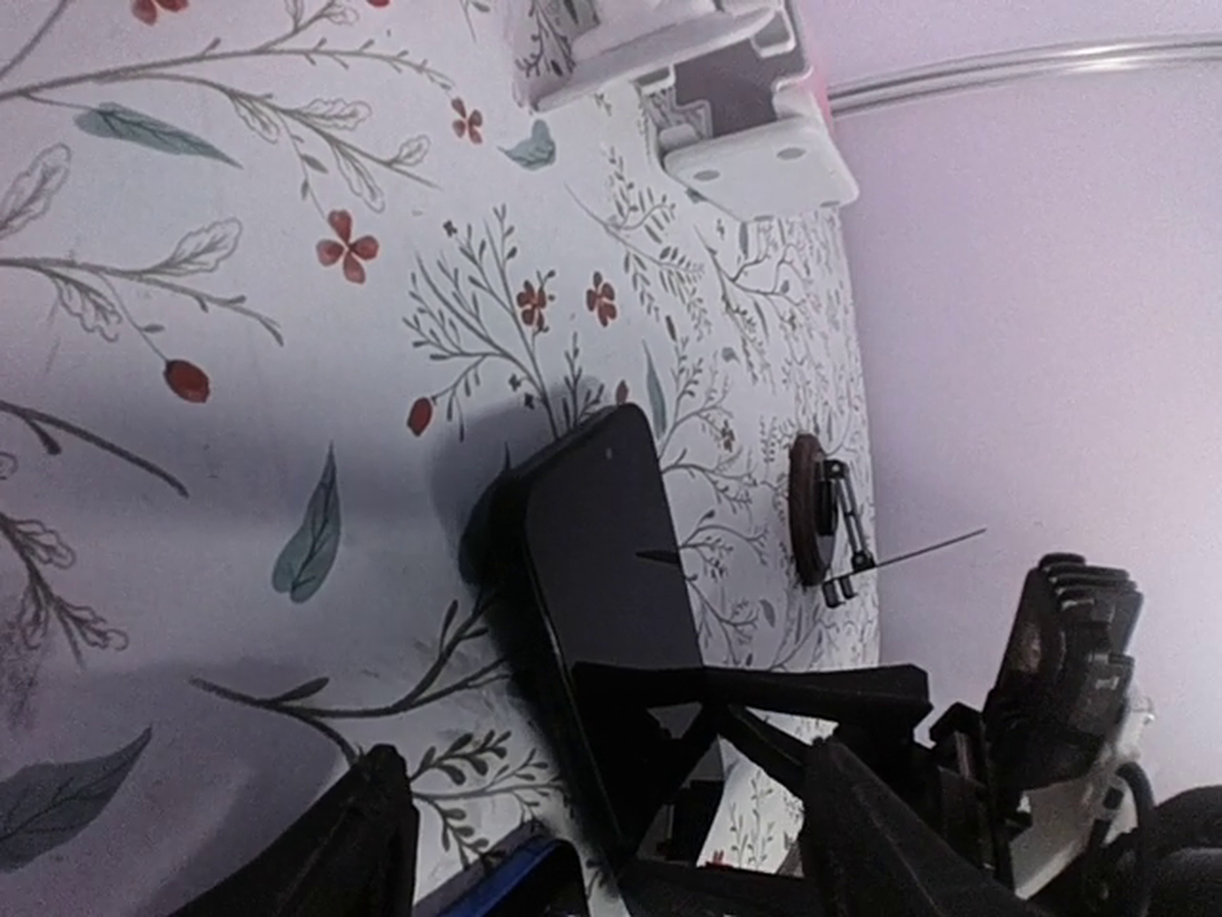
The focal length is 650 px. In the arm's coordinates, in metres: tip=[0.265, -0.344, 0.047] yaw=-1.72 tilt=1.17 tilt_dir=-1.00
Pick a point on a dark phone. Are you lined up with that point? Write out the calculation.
Dark phone: at (537, 879)
Spot straight below the gripper: (417, 739)
Offset right in the image ≈ 0.027 m
Offset up in the image ≈ -0.037 m
Image right, in the arm's axes = (cos(yaw), sin(yaw)) = (cos(-1.72), sin(-1.72)) = (-0.149, -0.989)
Image up, in the arm's axes = (-sin(yaw), cos(yaw)) = (0.989, -0.149)
Move = offset right * image right + offset up * image up = 0.027 * (-0.149, -0.989) + (-0.037) * (0.989, -0.149) = (-0.041, -0.021) m
New position = tip + move = (0.265, -0.344) + (-0.041, -0.021) = (0.224, -0.365) m
Distance to move = sqrt((-0.041)^2 + (-0.021)^2) = 0.046 m
Lined up (within 0.02 m)? 0.046 >= 0.02, so no
